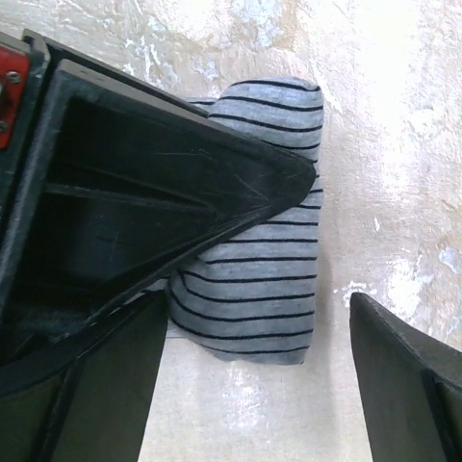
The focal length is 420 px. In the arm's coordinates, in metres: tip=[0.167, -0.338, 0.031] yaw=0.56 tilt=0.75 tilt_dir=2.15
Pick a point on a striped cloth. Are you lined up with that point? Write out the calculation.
Striped cloth: at (243, 293)
Spot straight below the gripper: (257, 301)
Gap right in the picture ≈ -0.004 m
Gap up in the picture ≈ 0.005 m
Picture right, in the arm's axes = (cos(yaw), sin(yaw)) = (cos(0.56), sin(0.56)) = (0.847, 0.531)
Picture up, in the arm's axes = (-sin(yaw), cos(yaw)) = (-0.531, 0.847)
Move = gap right × picture right + gap up × picture up = -0.004 × (0.847, 0.531) + 0.005 × (-0.531, 0.847) = (-0.006, 0.002) m
Target = tip + move = (0.167, -0.338) + (-0.006, 0.002) = (0.161, -0.336) m
Distance to move = √((-0.006)² + 0.002²) = 0.006 m
Lined up (within 0.02 m)? 0.006 < 0.02, so yes
